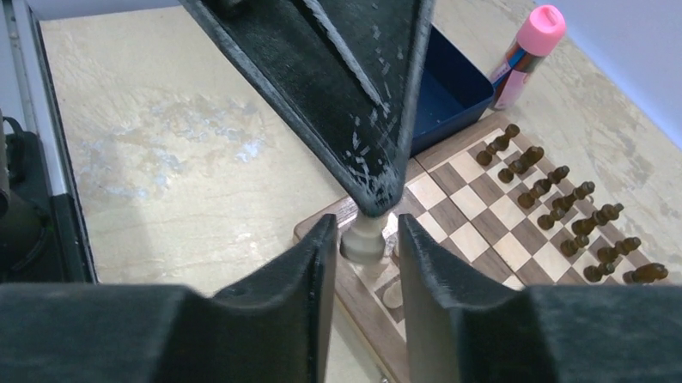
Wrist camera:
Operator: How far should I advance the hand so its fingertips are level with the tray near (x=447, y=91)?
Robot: Approx. 30.4 cm.
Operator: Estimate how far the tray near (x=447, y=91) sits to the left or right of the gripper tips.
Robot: 9.8 cm to the right.
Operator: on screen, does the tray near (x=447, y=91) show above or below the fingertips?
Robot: Above.
